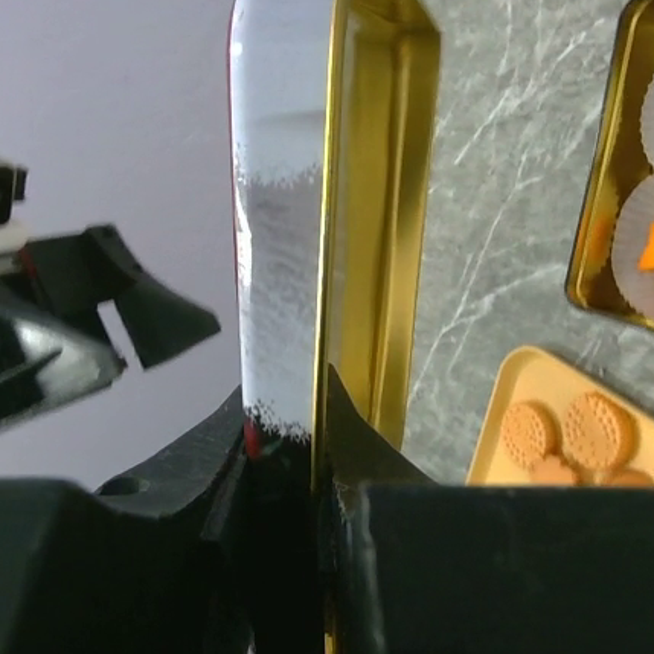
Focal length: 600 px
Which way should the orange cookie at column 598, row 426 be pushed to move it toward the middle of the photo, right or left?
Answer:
left
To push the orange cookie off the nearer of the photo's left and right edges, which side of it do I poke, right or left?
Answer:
left
